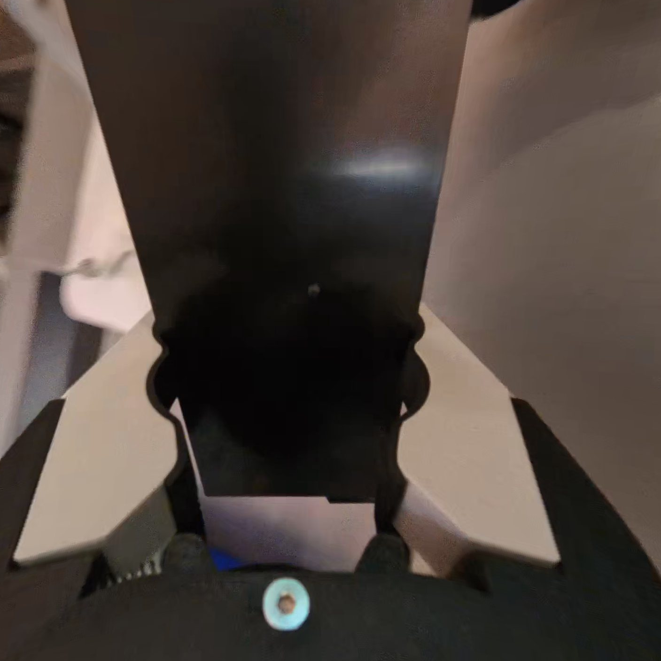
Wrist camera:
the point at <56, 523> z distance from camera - 2.2 in
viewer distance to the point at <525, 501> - 2.7 in
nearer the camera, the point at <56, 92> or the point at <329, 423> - the point at <329, 423>
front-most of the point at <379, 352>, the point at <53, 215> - the point at <379, 352>
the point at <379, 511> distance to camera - 4.2 in
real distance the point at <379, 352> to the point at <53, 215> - 16.5 in
